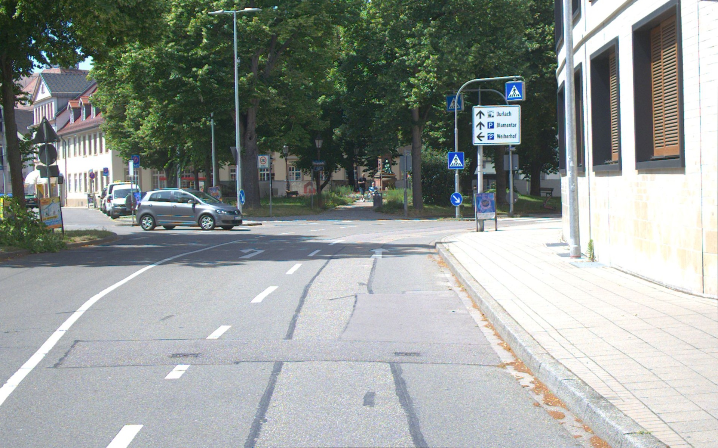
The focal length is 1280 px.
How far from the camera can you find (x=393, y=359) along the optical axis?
11.5 m

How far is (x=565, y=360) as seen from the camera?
34.5 feet

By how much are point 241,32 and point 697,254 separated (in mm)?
47621

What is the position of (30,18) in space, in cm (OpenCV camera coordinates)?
(-949, -583, 3731)

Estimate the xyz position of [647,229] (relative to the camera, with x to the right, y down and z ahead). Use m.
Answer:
(4.20, 0.14, 18.55)

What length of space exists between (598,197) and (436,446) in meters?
17.0

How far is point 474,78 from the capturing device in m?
61.4

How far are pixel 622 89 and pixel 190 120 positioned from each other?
178 ft

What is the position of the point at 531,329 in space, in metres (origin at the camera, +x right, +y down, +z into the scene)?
(1.74, 1.09, 12.76)

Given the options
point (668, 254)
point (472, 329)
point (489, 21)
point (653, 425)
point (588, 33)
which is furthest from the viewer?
point (489, 21)

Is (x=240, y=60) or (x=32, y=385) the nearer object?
(x=32, y=385)

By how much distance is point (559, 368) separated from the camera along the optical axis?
10016 mm

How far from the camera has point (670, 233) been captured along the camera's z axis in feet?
55.2

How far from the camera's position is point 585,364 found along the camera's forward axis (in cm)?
1014

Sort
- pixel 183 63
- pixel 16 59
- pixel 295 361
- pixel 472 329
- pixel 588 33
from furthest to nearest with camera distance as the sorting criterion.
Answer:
pixel 183 63 → pixel 16 59 → pixel 588 33 → pixel 472 329 → pixel 295 361

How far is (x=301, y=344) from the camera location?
1253 centimetres

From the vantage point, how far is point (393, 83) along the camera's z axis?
65.2m

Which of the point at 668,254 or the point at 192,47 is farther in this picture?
the point at 192,47

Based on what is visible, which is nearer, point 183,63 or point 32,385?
point 32,385

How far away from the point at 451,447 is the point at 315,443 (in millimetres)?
820

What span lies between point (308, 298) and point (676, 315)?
6304 millimetres

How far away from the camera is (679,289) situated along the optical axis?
16.2 meters

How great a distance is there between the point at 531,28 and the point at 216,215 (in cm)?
2273
